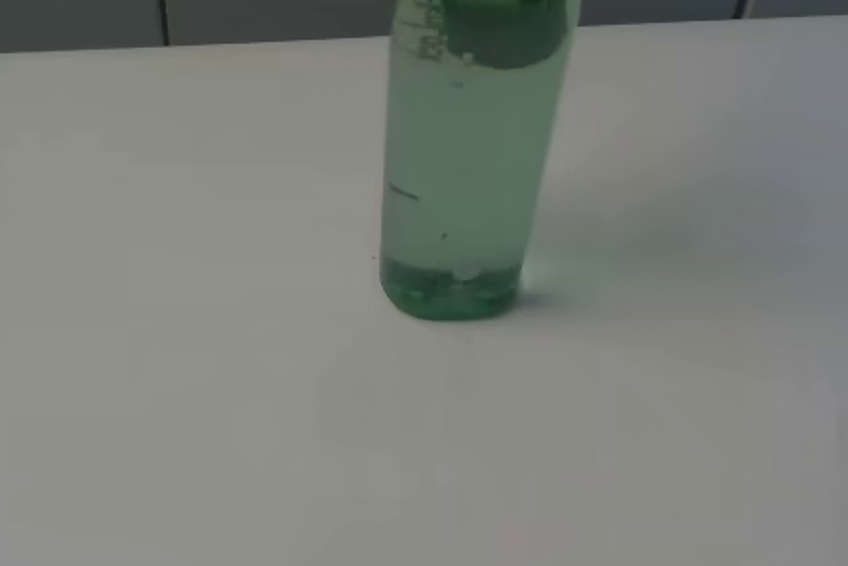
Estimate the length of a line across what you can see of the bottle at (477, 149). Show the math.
Physical span ≈ 6.1 cm
Edge pixels: (388, 145), (546, 153)
Span in the image = √((546 - 388)² + (153 - 145)²) = 158 px
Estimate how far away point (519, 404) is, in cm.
48.3
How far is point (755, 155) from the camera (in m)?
0.586
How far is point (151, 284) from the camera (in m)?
0.529
